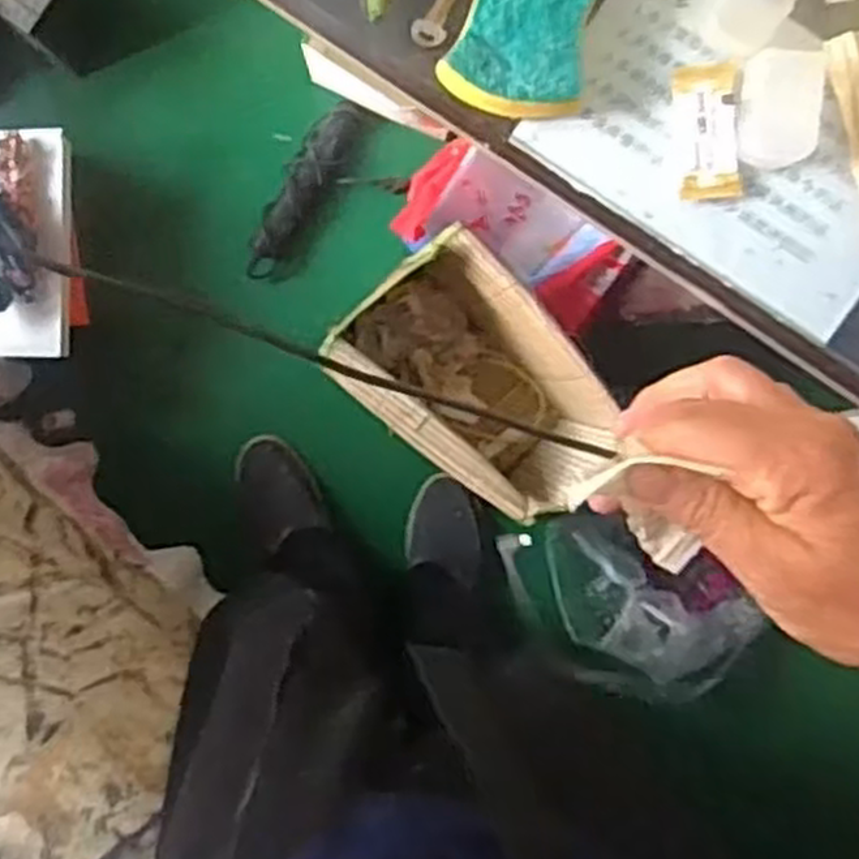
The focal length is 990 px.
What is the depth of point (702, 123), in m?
0.542
